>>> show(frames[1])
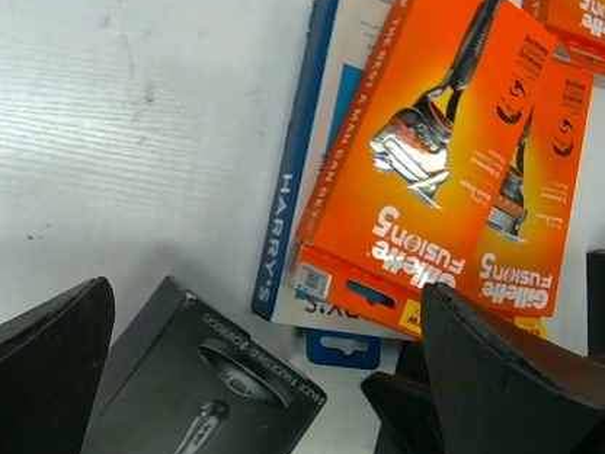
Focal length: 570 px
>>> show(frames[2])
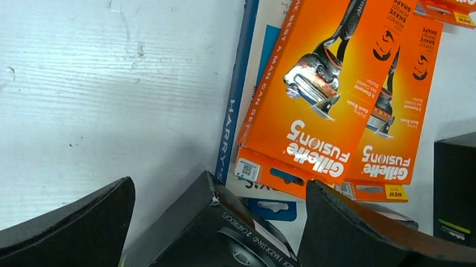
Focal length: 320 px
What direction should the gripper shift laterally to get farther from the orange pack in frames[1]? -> left
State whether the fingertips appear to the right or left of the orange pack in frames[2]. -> left
